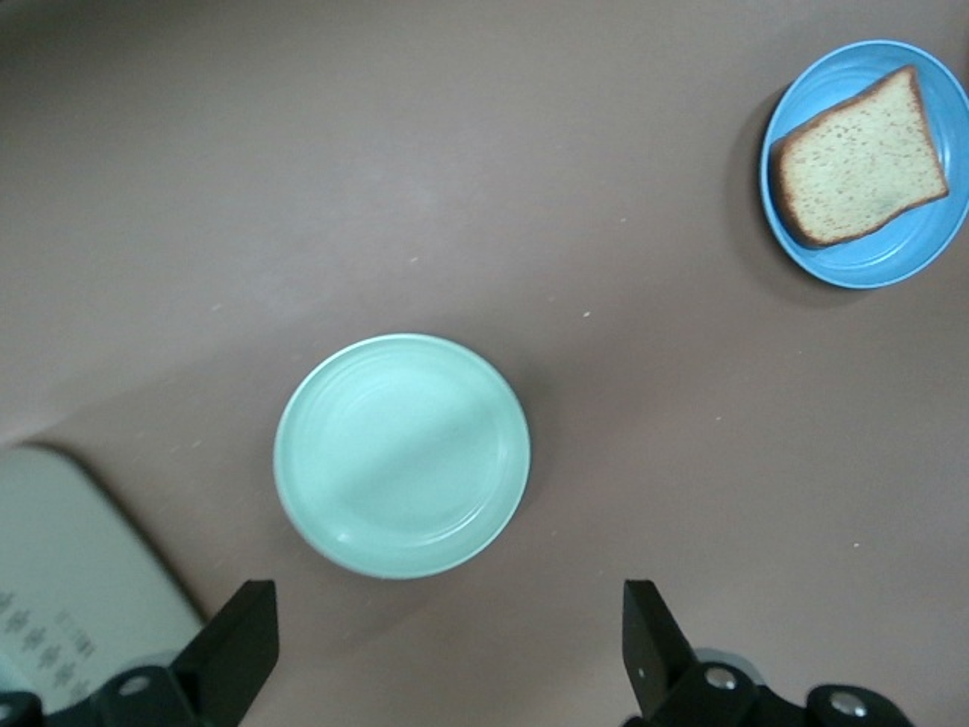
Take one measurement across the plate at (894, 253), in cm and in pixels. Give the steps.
Actual span: about 19.9 cm
Opposite edges: (864, 41), (864, 287)
Span in the image = 287 - 41 = 246 px
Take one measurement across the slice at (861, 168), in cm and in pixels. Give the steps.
Actual span: about 10.7 cm
Opposite edges: (831, 108), (888, 222)
Span in the image = sqrt((888 - 831)^2 + (222 - 108)^2) = 127 px
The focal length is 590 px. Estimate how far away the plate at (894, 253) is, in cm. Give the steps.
Depth = focal length * actual span / span in the image = 590 * 19.9 / 246 = 47.7 cm
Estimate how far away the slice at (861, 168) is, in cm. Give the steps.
Depth = focal length * actual span / span in the image = 590 * 10.7 / 127 = 49.7 cm
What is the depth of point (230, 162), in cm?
43.7
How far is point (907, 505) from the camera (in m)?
0.561
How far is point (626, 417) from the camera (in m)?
0.510
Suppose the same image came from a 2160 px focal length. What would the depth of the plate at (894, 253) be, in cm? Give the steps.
Depth = focal length * actual span / span in the image = 2160 * 19.9 / 246 = 174.7 cm
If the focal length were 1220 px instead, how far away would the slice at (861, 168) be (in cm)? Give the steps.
Depth = focal length * actual span / span in the image = 1220 * 10.7 / 127 = 102.8 cm
